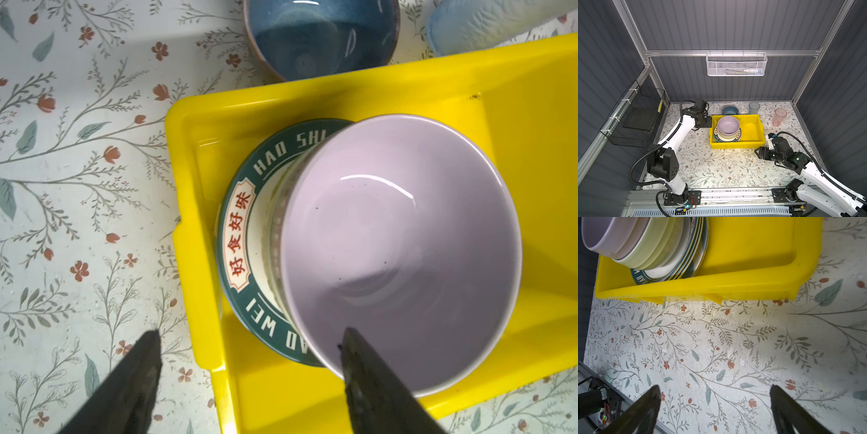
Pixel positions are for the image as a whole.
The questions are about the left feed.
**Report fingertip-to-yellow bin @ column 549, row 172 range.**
Measured from the fingertips, the yellow bin @ column 549, row 172 is 0.359 m away.

